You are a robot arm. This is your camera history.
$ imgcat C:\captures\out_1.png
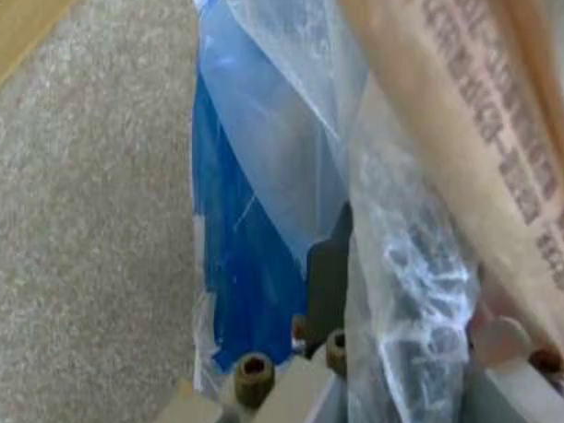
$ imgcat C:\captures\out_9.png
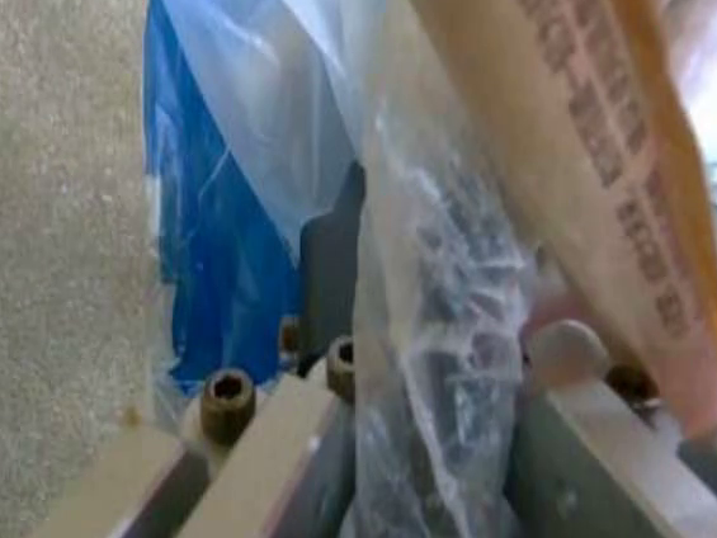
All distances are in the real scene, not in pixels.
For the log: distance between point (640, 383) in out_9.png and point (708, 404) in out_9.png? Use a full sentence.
A straight line from point (640, 383) in out_9.png to point (708, 404) in out_9.png would be 1.2 centimeters long.

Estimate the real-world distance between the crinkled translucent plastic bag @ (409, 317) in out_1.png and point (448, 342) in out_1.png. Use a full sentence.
From the crinkled translucent plastic bag @ (409, 317) in out_1.png to point (448, 342) in out_1.png it is 0.9 centimeters.

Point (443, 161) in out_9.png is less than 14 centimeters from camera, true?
Yes.

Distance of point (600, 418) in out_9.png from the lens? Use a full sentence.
Seen from the camera, point (600, 418) in out_9.png lies at a depth of 9.0 centimeters.

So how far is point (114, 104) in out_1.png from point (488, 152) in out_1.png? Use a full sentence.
The estimated distance from point (488, 152) in out_1.png to point (114, 104) in out_1.png is 34.2 centimeters.

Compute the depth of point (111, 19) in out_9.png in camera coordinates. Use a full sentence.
Point (111, 19) in out_9.png sits 47.4 centimeters from the camera.

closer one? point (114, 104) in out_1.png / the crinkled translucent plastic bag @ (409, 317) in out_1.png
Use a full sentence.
Between point (114, 104) in out_1.png and the crinkled translucent plastic bag @ (409, 317) in out_1.png, the one more in the foreground is the crinkled translucent plastic bag @ (409, 317) in out_1.png.

